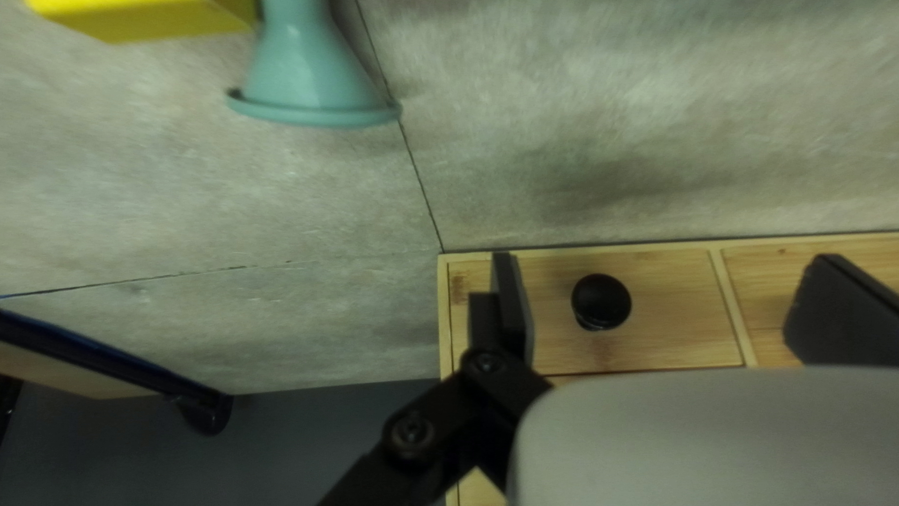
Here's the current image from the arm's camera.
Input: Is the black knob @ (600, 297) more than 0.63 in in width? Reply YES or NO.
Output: YES.
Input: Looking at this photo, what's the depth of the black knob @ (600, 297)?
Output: Roughly 259 mm.
